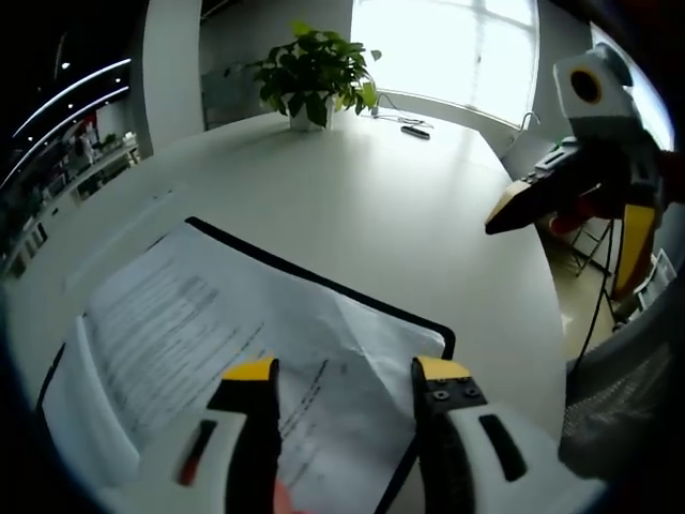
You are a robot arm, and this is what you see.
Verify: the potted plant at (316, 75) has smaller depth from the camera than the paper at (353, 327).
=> no
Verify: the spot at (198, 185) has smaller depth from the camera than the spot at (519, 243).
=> no
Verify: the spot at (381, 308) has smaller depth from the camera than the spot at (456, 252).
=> yes
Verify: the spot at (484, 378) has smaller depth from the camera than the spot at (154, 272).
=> yes
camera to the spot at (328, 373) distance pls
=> Approximately 114 millimetres.
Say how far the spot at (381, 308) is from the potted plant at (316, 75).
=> Looks like 590 millimetres.
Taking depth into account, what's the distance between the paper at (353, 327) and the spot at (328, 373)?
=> Close to 34 millimetres.
